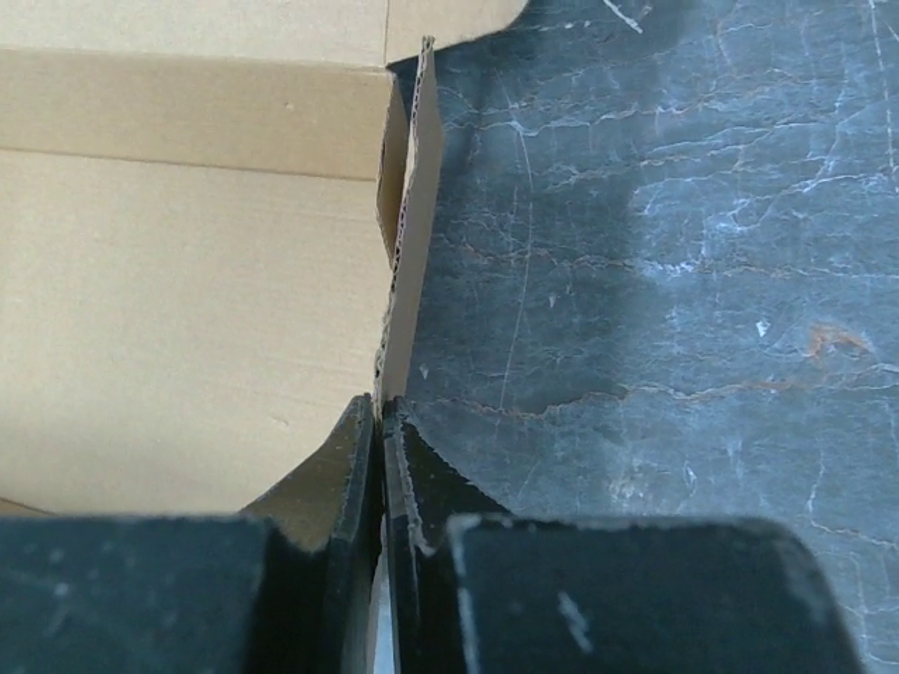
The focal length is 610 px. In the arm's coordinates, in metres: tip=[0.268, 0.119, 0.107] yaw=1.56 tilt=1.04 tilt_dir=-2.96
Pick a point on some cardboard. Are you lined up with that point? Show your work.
Cardboard: at (113, 242)
Spot straight below the gripper: (455, 410)
Gap right in the image ≈ -0.167 m
Gap up in the image ≈ 0.082 m
Image right, in the arm's axes = (cos(yaw), sin(yaw)) = (cos(1.56), sin(1.56)) = (0.011, 1.000)
Image up, in the arm's axes = (-sin(yaw), cos(yaw)) = (-1.000, 0.011)
Move = gap right × image right + gap up × image up = -0.167 × (0.011, 1.000) + 0.082 × (-1.000, 0.011) = (-0.084, -0.166) m
New position = tip + move = (0.268, 0.119) + (-0.084, -0.166) = (0.184, -0.047) m
Length of the move = √((-0.084)² + (-0.166)²) = 0.186 m
Lined up (within 0.02 m)? 0.186 ≥ 0.02, so no
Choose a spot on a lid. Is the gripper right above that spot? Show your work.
Lid: at (315, 31)
Spot straight below the gripper: (455, 410)
Gap right in the image ≈ -0.036 m
Gap up in the image ≈ 0.132 m
Image right, in the arm's axes = (cos(yaw), sin(yaw)) = (cos(1.56), sin(1.56)) = (0.011, 1.000)
Image up, in the arm's axes = (-sin(yaw), cos(yaw)) = (-1.000, 0.011)
Move = gap right × image right + gap up × image up = -0.036 × (0.011, 1.000) + 0.132 × (-1.000, 0.011) = (-0.132, -0.035) m
New position = tip + move = (0.268, 0.119) + (-0.132, -0.035) = (0.136, 0.084) m
Length of the move = √((-0.132)² + (-0.035)²) = 0.137 m
Lined up (within 0.02 m)? 0.137 ≥ 0.02, so no
